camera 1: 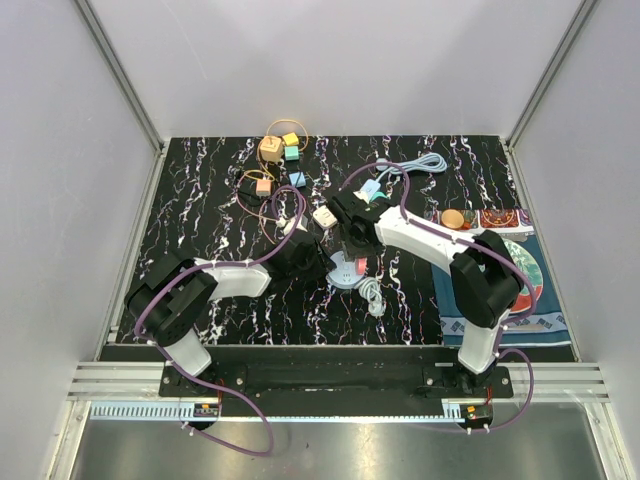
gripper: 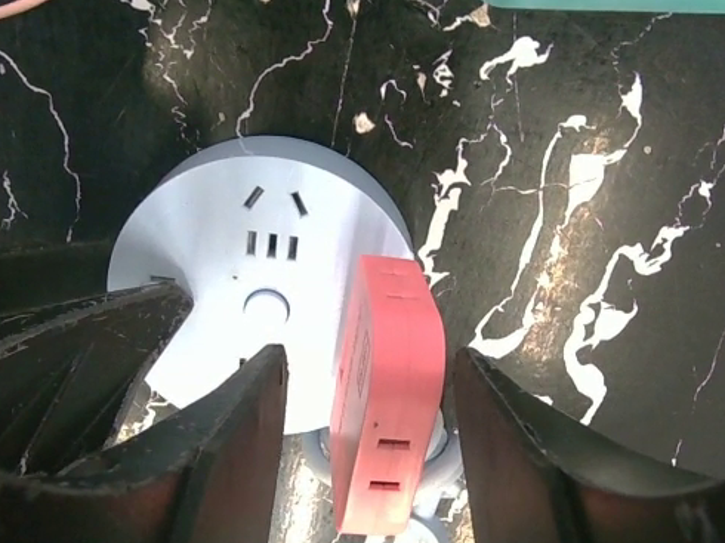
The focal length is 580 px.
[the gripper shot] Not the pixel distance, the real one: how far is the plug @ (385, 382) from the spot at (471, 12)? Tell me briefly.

I'd say 123mm.

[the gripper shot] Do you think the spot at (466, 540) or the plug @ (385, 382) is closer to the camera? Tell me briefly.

The plug @ (385, 382), by the look of it.

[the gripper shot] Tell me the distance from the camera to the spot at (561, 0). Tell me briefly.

Looks like 159mm.

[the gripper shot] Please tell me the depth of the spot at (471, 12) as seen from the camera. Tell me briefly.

Looks like 181mm.

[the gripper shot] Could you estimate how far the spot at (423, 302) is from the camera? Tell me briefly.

Roughly 137mm.

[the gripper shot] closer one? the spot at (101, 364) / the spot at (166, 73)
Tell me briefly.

The spot at (101, 364) is closest.

